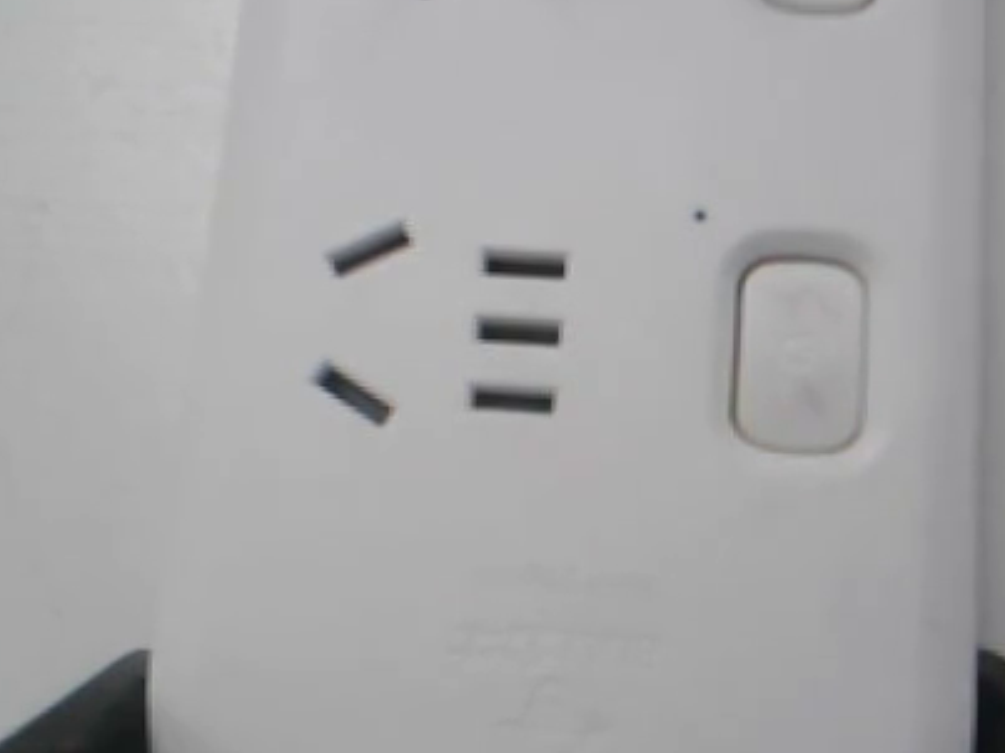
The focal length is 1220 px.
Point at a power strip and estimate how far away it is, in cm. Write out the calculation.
Pixel: (567, 617)
Opposite edges: (194, 422), (975, 434)
Apparent span = √((975 − 194)² + (434 − 422)²) = 781 px
Actual span ≈ 6.8 cm
Distance = focal length × actual span / apparent span = 1220 × 6.8 / 781 = 10.6 cm
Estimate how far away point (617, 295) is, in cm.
10.8
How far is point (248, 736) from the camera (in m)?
0.101
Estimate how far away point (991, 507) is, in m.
0.136
